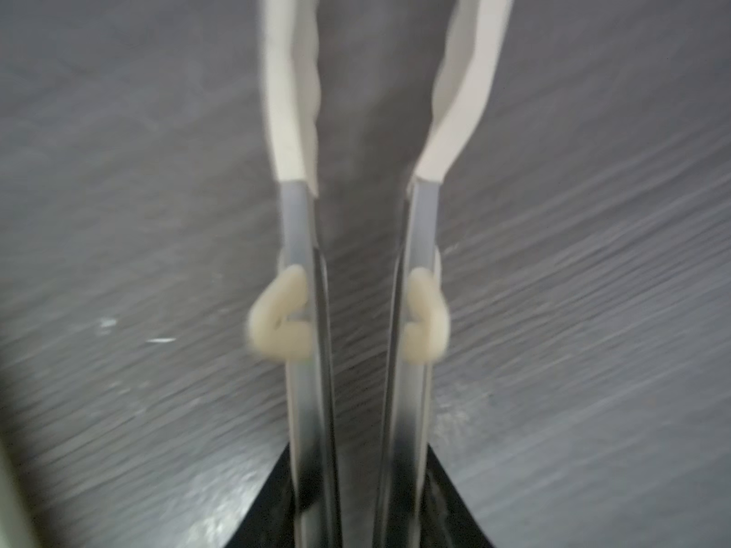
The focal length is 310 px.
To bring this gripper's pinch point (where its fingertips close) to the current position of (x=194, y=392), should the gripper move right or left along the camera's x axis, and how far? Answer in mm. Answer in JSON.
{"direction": "left", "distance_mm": 54}

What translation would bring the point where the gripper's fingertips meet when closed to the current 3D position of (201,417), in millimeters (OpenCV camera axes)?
(-52, -6, 8)

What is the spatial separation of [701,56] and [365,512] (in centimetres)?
18.1

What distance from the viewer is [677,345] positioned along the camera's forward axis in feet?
0.358

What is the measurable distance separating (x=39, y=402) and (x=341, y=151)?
12.5 centimetres

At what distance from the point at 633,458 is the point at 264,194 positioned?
0.505 feet

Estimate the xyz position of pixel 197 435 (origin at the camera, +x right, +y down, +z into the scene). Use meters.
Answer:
(-0.056, 0.051, 0.102)

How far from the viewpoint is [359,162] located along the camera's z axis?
100 millimetres

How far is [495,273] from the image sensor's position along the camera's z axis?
104 millimetres

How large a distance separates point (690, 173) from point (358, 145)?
0.112 m

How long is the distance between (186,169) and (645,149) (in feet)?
0.495

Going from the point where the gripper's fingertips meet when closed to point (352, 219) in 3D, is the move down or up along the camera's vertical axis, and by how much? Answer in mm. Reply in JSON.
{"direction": "up", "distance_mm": 68}

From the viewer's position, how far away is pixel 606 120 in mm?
104

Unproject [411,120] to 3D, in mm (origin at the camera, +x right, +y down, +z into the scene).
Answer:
(15, -47, 100)

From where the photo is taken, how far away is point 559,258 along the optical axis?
0.346ft

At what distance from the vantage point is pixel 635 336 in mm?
108

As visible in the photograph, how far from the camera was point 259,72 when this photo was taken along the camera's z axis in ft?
0.318

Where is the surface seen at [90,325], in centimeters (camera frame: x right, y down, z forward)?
(-9.0, 1.6, 9.8)

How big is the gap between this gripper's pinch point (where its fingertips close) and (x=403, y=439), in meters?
0.028

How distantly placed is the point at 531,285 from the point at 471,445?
2.19 inches

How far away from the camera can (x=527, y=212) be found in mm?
104

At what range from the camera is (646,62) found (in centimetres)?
10.3
